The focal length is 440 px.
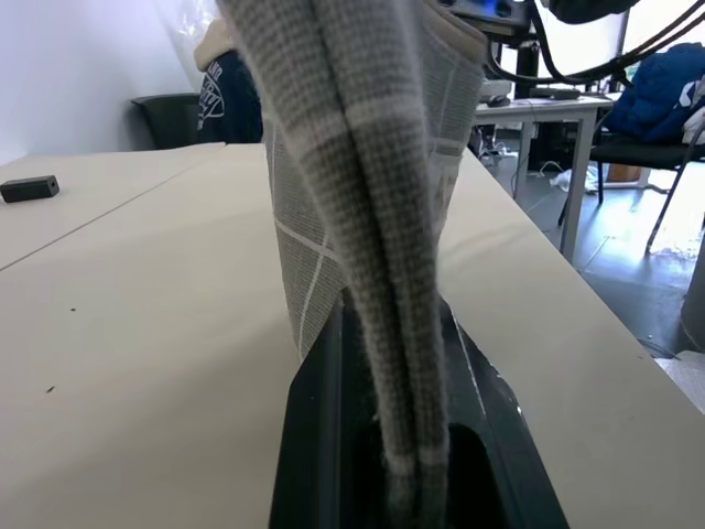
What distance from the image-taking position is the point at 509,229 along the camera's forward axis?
0.318 m

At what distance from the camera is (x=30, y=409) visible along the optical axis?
17.5cm

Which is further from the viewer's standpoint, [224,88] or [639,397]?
[224,88]

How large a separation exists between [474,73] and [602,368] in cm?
13.2

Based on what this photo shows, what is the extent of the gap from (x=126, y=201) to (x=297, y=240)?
408 millimetres

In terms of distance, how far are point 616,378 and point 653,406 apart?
1.7 cm

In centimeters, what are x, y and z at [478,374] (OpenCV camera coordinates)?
(2.0, 1.7, 6.9)

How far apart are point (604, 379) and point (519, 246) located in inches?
5.19

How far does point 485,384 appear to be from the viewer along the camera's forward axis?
68 millimetres

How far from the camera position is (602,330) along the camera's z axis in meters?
0.205

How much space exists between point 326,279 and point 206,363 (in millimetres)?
105

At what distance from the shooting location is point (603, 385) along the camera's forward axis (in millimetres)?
172

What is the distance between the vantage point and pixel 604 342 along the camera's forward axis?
0.647 ft

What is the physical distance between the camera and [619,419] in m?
0.154

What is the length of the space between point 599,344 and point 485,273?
0.078 m

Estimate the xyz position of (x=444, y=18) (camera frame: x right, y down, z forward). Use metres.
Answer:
(0.024, -0.064, 0.111)

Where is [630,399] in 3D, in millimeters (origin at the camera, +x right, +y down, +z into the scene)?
(106, 50, 163)

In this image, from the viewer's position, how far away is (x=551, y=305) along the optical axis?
226 mm

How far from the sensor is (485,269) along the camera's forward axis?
0.264 meters
